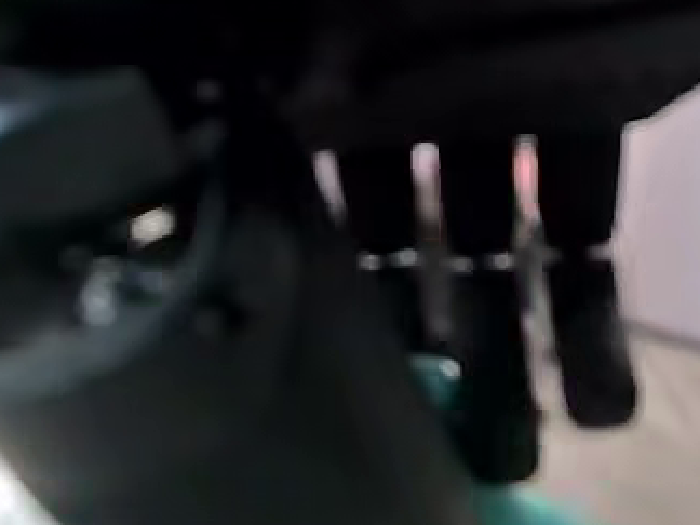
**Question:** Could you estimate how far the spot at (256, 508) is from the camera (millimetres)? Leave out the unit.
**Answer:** 73

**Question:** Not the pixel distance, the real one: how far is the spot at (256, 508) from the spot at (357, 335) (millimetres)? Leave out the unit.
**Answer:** 20

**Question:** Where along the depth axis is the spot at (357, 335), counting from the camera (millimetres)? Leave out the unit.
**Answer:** 75

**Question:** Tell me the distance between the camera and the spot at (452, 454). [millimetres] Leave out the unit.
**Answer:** 93

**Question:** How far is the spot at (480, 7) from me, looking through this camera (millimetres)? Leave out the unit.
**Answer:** 59

